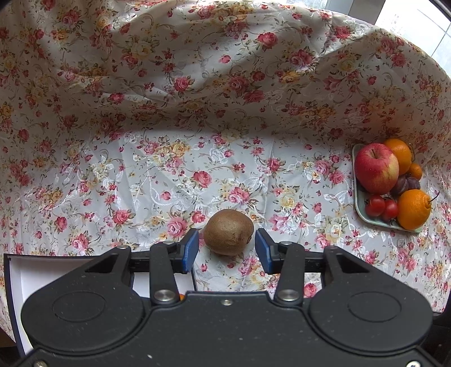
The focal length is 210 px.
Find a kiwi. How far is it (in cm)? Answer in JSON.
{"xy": [228, 231], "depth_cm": 21.3}
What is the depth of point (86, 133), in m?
0.297
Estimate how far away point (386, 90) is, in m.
0.221
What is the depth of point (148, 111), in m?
0.301
